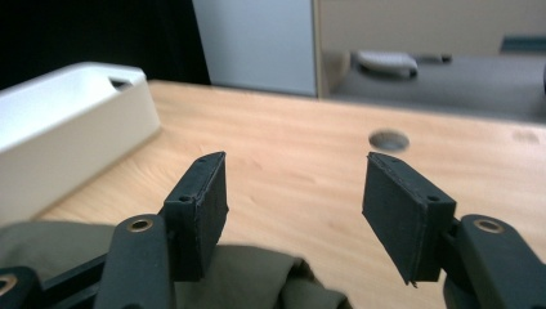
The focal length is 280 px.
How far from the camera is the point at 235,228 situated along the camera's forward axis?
0.28m

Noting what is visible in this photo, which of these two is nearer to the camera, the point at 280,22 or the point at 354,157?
the point at 354,157

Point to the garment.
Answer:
(258,276)

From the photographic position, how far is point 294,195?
310 millimetres

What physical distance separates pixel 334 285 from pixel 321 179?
12.5cm

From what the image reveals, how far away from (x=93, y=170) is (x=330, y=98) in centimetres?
152.6

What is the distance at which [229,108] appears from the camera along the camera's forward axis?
1.628ft

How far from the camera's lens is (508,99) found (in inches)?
57.26

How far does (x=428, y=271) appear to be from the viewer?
7.3 centimetres

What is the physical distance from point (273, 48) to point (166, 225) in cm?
167.0

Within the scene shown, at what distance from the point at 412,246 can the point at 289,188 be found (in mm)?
246

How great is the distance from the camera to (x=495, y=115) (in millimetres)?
1365

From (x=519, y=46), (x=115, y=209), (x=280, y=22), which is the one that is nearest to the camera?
(x=115, y=209)

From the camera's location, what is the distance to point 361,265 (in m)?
0.23

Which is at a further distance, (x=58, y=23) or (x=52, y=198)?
(x=58, y=23)

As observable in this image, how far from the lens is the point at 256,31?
1602mm

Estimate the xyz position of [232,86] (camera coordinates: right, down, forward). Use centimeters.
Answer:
(-27.9, -47.1, 195.8)

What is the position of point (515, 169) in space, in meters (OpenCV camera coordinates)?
(0.260, 0.016, 0.297)
